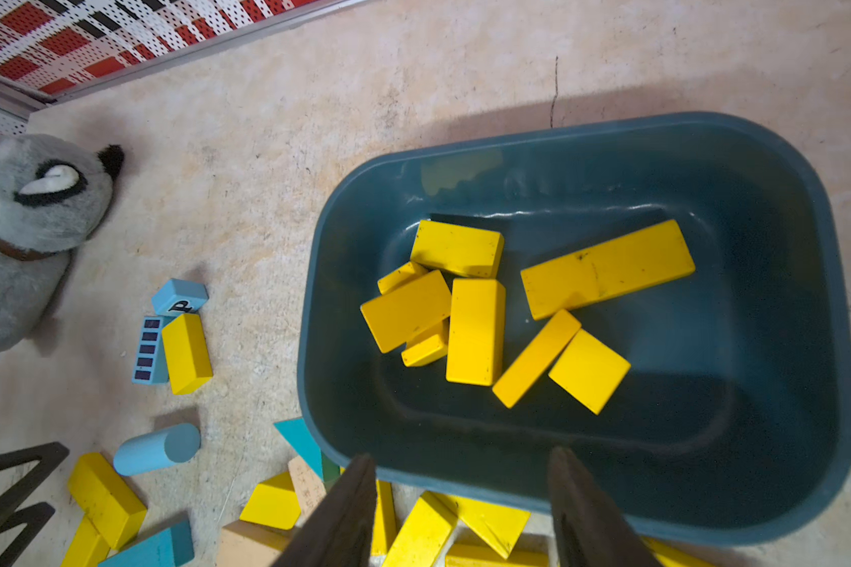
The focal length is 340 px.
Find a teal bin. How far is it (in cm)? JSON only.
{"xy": [836, 304], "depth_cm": 12.5}
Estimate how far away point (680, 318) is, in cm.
19.3
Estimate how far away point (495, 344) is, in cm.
20.2
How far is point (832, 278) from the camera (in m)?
0.127
